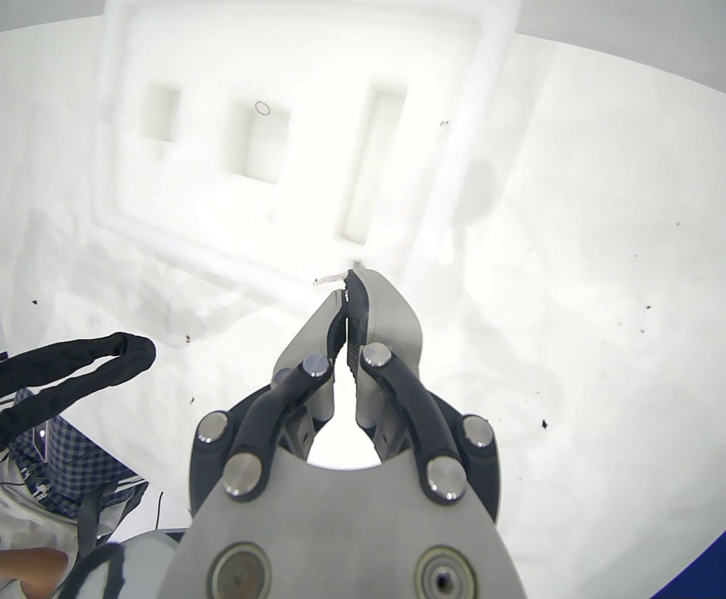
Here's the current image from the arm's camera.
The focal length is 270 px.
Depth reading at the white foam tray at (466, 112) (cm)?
Around 15 cm
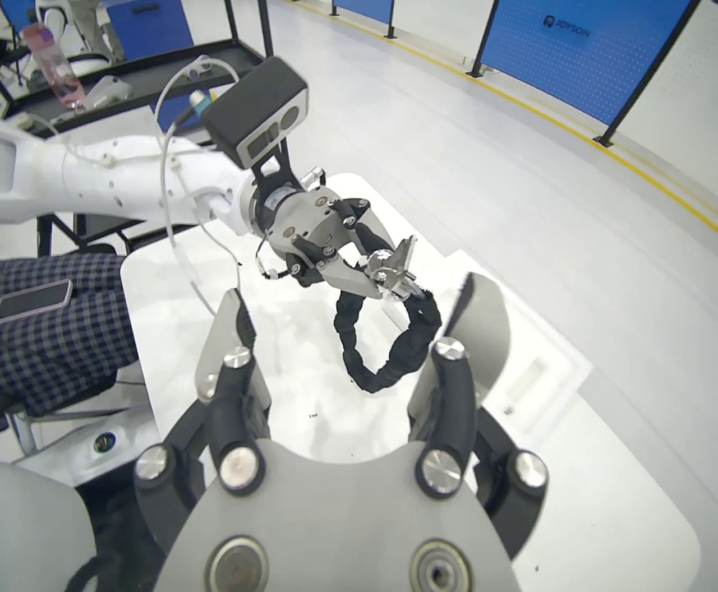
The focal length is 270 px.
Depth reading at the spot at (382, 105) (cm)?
Around 241 cm
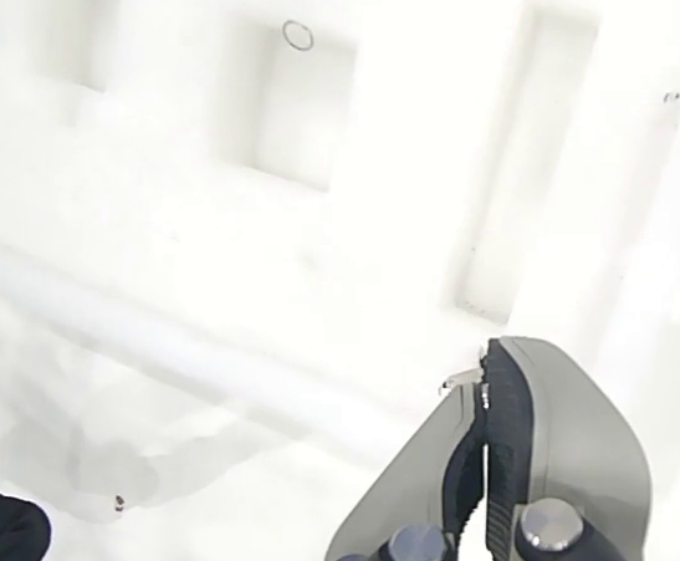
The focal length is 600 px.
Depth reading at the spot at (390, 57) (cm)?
Around 20 cm
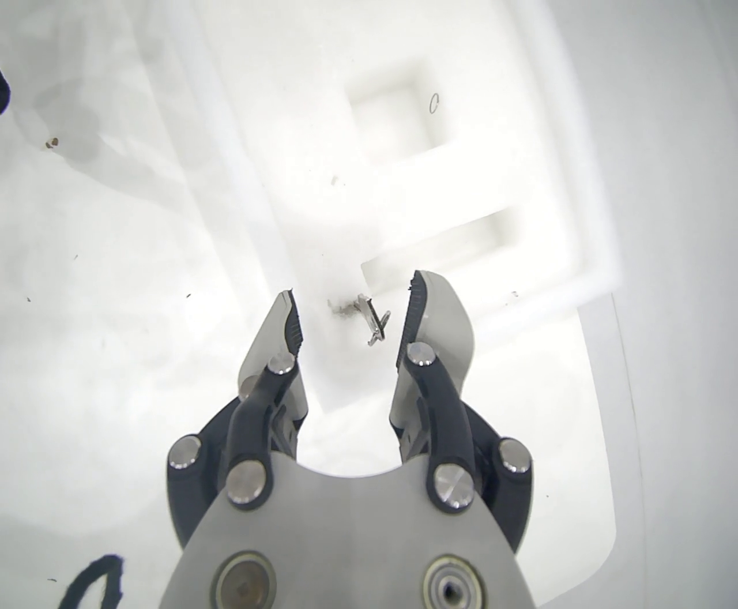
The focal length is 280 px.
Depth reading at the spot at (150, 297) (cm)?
Around 18 cm
